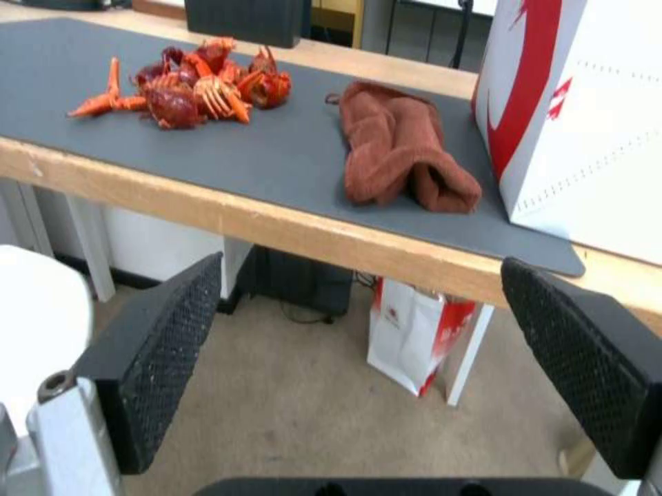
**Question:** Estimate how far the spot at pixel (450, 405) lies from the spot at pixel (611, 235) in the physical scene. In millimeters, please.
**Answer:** 862

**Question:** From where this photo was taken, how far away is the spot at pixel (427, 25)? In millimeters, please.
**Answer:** 2328

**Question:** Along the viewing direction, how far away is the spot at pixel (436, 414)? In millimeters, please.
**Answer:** 1002

